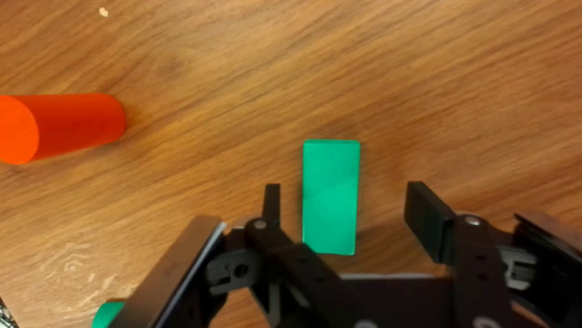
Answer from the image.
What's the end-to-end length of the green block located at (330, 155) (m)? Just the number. 0.058
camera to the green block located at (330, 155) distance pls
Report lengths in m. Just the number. 0.163
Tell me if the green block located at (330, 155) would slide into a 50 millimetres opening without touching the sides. Yes
